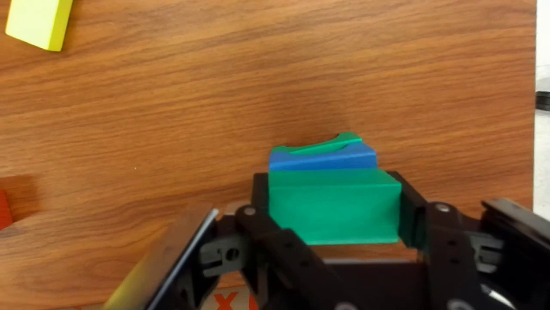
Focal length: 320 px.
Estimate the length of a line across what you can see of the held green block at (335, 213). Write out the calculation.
Physical size: about 3.9 cm
Edge pixels: (334, 169), (336, 244)
Apparent size = sqrt((336 - 334)^2 + (244 - 169)^2) = 75 px
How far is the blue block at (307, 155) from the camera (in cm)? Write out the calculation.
Physical size: about 6.3 cm
Edge pixels: (270, 157), (375, 154)
Apparent size = sqrt((375 - 270)^2 + (157 - 154)^2) = 105 px
Distance = focal length * physical size / apparent size = 320 * 6.3 / 105 = 19.2 cm
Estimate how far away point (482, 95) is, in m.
0.220
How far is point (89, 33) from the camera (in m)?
0.218
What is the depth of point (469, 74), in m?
0.217
